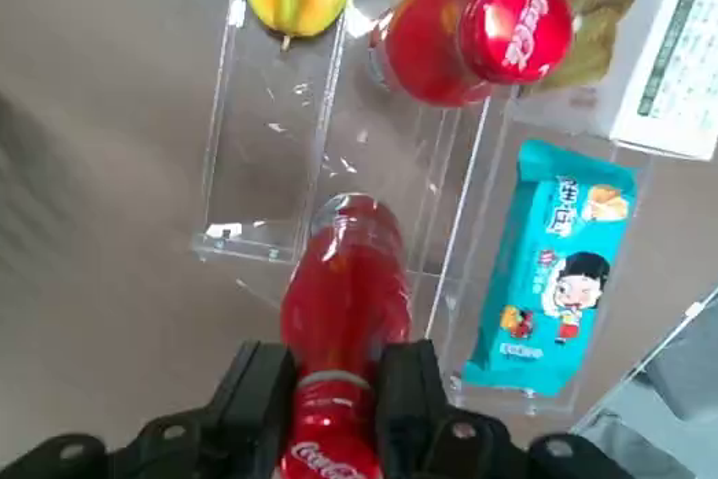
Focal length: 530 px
Horizontal position check: is the matt printed cardboard box located at <677, 2> right or left of the glossy teal foil-like snack packet in the image? Answer: Right
Is the measured width of the glossy teal foil-like snack packet below 20 millimeters? (yes/no) Answer: No
quick depth q: does the matt printed cardboard box located at <677, 2> need to go farther from the cam or closer to the cam to get to the glossy teal foil-like snack packet? Answer: Farther
relative to the matt printed cardboard box located at <677, 2>, is the glossy teal foil-like snack packet down or up in the photo Answer: Down
